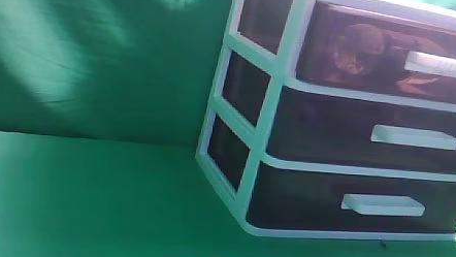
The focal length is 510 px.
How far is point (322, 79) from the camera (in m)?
0.554
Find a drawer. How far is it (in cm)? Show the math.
Position in the image: (355, 50)
Opposite edges: (408, 96), (420, 23)
Size in the image = sqrt((420 - 408)^2 + (96 - 23)^2) = 74 px
True size: about 8.3 cm
Depth = focal length * true size / size in the image = 510 * 8.3 / 74 = 57.2 cm
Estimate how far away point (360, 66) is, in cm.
55.9
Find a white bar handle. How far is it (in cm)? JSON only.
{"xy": [419, 61], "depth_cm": 55.7}
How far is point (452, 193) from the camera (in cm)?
69.9
